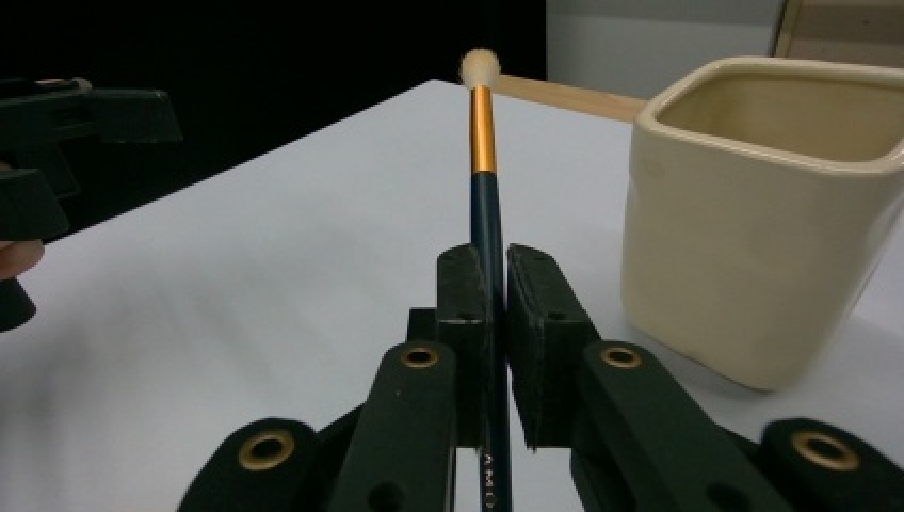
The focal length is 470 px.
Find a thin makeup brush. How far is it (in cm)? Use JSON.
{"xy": [478, 62], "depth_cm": 13.4}
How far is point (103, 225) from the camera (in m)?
0.417
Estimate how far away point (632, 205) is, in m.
0.186
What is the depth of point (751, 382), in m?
0.184
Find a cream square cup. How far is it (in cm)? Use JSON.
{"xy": [766, 186], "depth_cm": 13.8}
